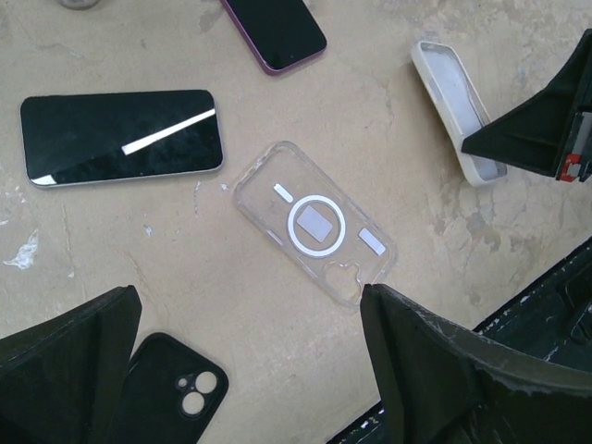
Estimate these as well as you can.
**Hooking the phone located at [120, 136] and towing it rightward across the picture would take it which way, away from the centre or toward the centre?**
toward the centre

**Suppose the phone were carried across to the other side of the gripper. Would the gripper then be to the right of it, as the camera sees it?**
no

